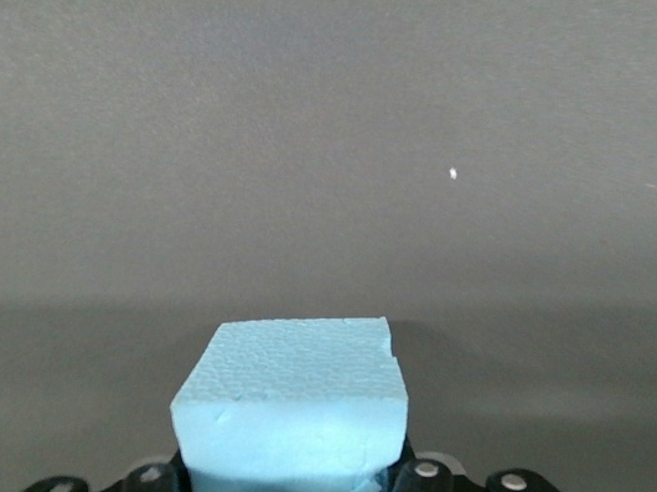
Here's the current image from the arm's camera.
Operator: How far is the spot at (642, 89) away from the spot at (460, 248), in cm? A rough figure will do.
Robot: 9 cm
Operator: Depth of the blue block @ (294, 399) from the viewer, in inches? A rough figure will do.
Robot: 5 in
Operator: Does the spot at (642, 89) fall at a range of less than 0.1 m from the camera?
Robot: nope
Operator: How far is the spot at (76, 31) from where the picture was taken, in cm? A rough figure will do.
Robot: 18 cm
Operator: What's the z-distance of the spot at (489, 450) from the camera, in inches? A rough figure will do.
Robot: 8 in
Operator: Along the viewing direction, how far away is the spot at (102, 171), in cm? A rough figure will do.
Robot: 19 cm
